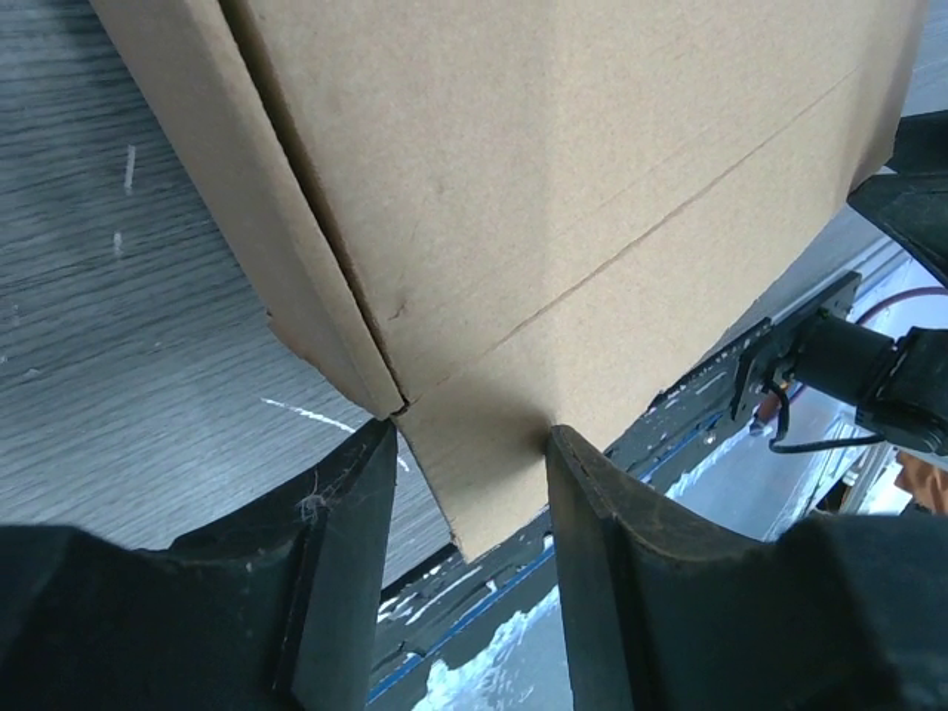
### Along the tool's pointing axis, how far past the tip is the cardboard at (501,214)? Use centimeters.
0.9

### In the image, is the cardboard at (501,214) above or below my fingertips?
Above

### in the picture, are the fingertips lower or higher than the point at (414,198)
Lower

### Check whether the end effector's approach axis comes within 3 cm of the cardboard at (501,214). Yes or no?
No

